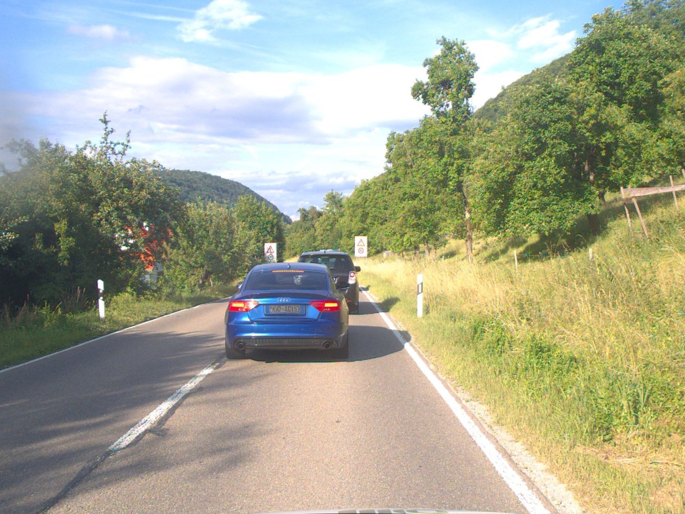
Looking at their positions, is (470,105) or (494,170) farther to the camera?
(470,105)

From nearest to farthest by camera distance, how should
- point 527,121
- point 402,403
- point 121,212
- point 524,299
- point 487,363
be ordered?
point 402,403
point 487,363
point 524,299
point 527,121
point 121,212

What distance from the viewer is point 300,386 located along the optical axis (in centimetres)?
811

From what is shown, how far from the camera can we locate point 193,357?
10.5 m

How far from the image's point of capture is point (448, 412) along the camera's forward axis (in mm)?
6818

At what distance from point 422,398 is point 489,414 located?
0.84 metres

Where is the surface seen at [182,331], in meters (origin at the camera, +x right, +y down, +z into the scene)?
(-3.34, 1.49, 14.56)

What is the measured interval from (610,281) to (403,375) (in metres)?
5.05

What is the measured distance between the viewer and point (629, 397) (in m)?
5.93

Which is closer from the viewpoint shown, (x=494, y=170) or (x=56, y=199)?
(x=56, y=199)

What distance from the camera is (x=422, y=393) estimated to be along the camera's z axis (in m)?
7.75

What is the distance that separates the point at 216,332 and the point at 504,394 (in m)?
8.15

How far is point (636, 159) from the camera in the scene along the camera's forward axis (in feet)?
80.7

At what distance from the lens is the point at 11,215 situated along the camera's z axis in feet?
61.9

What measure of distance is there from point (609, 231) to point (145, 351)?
20.1 m

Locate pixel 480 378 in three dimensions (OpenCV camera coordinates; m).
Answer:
(1.64, 1.38, 8.21)

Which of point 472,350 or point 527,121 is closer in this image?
point 472,350

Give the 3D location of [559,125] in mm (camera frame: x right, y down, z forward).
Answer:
(7305, -4212, 23056)

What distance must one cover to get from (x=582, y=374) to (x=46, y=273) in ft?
53.2

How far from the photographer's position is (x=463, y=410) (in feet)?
22.8

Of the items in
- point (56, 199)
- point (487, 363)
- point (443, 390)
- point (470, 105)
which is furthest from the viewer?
point (470, 105)

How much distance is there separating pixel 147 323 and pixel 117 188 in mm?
11437

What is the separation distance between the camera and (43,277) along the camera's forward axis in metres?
19.5
